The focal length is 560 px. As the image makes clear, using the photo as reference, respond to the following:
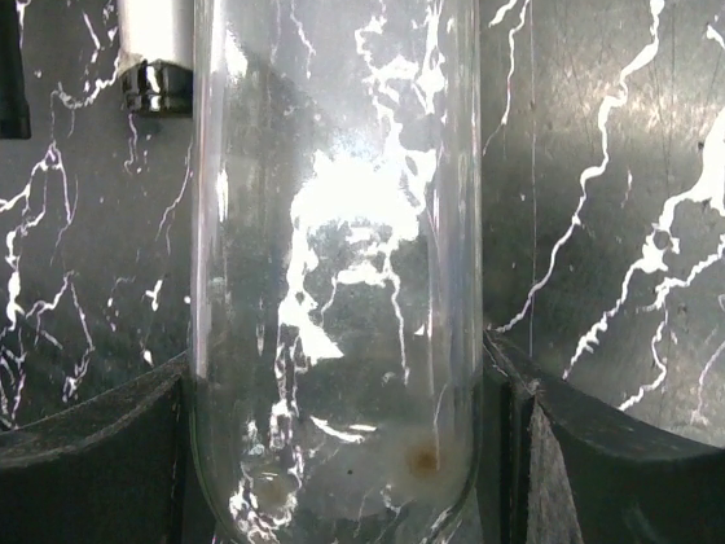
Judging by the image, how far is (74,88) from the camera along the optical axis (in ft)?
0.915

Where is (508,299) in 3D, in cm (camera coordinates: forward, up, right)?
(21.4, -1.1, 5.6)

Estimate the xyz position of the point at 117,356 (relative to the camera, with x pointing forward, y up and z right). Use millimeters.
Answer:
(301, -45, -129)

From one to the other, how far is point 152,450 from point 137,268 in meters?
0.211

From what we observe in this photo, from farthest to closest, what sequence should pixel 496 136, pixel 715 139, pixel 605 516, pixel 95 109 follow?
pixel 95 109 > pixel 496 136 > pixel 715 139 > pixel 605 516

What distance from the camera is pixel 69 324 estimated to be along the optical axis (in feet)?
1.022

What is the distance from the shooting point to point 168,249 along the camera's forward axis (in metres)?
0.275

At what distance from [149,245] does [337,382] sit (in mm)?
213

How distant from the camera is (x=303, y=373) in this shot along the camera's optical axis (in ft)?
0.305

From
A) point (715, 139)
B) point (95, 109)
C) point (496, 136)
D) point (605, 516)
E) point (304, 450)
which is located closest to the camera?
point (605, 516)

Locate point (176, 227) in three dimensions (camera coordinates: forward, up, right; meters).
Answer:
(0.270, 0.021, -0.088)

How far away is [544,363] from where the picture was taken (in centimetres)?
21.3

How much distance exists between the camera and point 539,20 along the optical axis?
192 millimetres

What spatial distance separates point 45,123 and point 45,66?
0.028 m

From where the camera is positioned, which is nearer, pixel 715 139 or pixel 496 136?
pixel 715 139

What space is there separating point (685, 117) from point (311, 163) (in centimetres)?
14.7

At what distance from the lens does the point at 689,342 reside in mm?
192

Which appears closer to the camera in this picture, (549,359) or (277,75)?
(277,75)

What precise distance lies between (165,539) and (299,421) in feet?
0.103

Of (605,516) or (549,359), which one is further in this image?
(549,359)

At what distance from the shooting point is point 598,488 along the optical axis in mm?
63

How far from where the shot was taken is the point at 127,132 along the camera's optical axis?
271 millimetres

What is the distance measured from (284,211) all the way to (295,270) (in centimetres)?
1.0
